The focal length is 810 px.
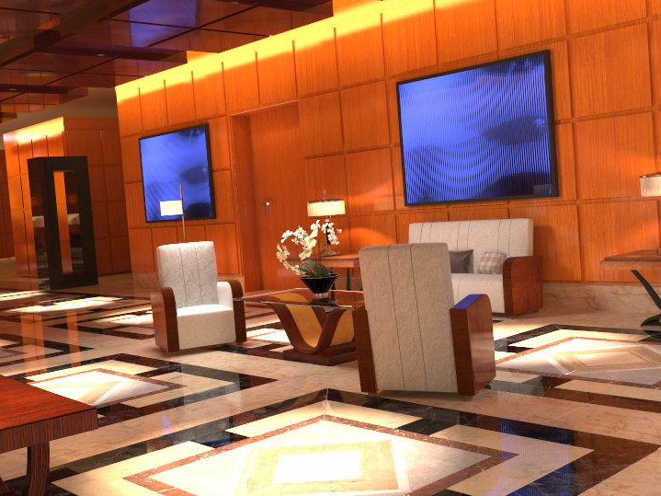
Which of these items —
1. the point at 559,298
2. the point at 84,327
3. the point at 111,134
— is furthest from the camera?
the point at 111,134

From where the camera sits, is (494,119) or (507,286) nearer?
(507,286)

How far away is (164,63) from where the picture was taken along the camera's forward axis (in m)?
10.9

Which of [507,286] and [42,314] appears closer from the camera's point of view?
[507,286]

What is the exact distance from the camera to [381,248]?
16.2ft

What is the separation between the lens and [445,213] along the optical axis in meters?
9.23

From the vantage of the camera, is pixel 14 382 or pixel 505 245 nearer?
pixel 14 382

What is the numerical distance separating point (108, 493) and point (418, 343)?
2.05 metres

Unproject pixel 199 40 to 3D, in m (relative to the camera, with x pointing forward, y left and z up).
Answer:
(9.61, 1.55, 2.46)

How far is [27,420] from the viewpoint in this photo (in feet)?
9.80

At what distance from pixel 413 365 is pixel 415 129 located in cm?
486

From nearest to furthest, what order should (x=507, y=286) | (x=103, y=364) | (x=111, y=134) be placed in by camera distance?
1. (x=103, y=364)
2. (x=507, y=286)
3. (x=111, y=134)

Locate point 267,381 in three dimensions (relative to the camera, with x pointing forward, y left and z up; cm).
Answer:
(586, 45, -96)

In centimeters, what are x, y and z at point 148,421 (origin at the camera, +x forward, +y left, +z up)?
(496, 111, -106)

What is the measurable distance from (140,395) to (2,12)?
420cm

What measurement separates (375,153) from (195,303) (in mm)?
3369

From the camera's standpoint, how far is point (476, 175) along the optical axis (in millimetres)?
8810

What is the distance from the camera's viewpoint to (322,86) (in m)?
10.5

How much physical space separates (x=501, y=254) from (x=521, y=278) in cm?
47

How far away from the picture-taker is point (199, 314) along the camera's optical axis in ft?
23.8

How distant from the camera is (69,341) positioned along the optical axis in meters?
8.49

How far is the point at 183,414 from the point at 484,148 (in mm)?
4908

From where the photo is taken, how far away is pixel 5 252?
26.1 meters
